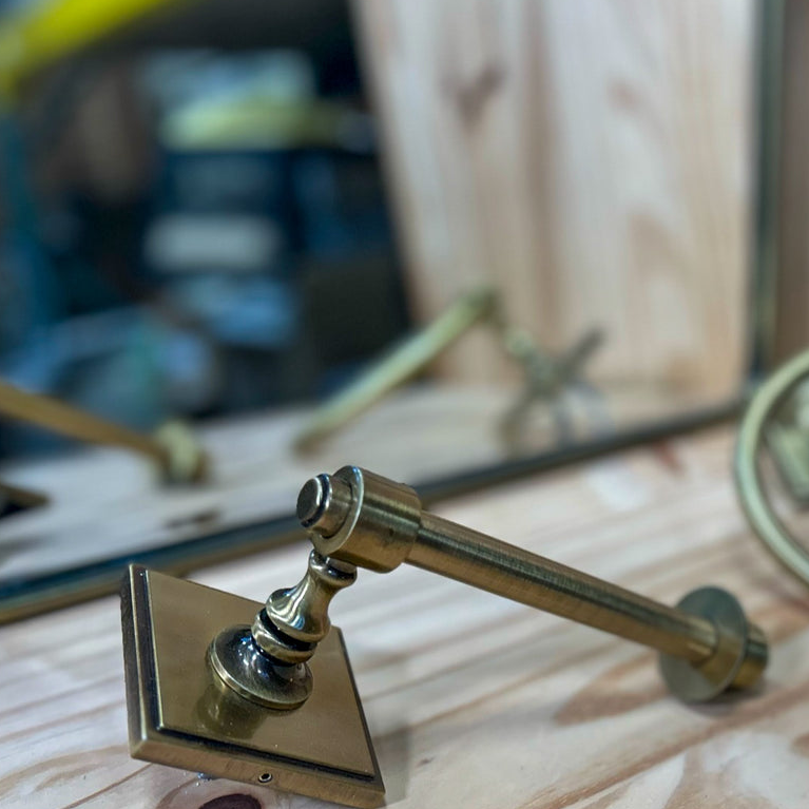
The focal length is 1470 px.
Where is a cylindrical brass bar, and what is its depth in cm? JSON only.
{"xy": [517, 572], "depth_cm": 38.3}
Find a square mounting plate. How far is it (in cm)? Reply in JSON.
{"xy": [220, 714], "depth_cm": 36.7}
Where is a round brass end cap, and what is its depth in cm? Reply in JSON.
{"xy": [727, 656], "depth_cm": 42.9}
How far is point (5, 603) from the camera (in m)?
0.47
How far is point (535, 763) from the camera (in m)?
0.41
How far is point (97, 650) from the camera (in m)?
0.46
